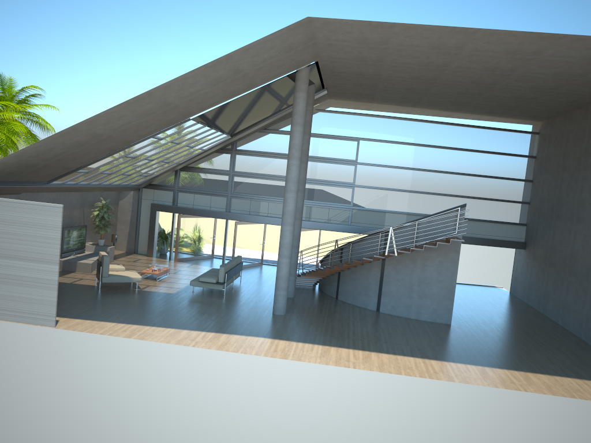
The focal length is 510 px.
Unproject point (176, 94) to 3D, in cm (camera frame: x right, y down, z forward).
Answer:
(-276, -294, 1186)

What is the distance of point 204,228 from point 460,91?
1191 centimetres

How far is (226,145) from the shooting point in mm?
20820

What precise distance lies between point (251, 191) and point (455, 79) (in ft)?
30.5

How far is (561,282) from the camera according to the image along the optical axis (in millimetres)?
16954

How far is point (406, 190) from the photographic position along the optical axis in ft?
66.9

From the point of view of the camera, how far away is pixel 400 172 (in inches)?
802

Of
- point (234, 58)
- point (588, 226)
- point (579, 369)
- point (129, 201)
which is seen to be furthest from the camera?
point (129, 201)

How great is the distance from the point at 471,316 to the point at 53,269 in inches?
490

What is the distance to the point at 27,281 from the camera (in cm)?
1144

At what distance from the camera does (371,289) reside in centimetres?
1612

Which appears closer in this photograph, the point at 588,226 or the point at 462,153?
the point at 588,226

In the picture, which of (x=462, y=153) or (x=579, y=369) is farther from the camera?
(x=462, y=153)

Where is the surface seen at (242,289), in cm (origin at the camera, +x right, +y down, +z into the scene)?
(-178, 229, 1729)

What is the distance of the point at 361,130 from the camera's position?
797 inches

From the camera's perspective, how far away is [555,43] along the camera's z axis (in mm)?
10505

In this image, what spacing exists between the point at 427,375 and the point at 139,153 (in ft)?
35.0

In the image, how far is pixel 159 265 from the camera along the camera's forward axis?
1816cm

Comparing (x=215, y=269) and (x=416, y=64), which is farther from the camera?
(x=215, y=269)

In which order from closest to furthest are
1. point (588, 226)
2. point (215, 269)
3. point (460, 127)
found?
point (588, 226) → point (215, 269) → point (460, 127)

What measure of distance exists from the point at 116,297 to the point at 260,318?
13.9 ft

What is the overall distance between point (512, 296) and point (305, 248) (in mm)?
8743

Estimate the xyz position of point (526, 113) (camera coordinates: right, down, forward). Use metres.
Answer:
(8.54, -3.98, 18.91)
